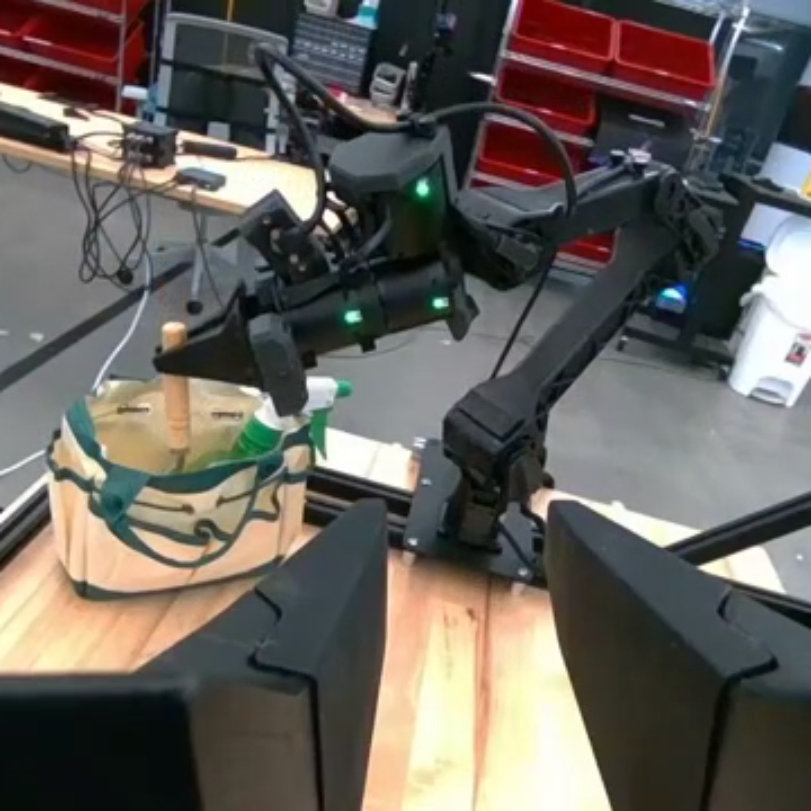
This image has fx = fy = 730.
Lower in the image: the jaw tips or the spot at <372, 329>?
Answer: the jaw tips
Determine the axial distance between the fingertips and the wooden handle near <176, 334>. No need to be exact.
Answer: 38 cm
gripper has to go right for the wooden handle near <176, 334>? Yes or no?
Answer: no
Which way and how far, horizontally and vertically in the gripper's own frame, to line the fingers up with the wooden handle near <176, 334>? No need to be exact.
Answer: 17 cm to the left; 6 cm down
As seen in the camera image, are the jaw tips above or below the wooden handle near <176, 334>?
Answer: below
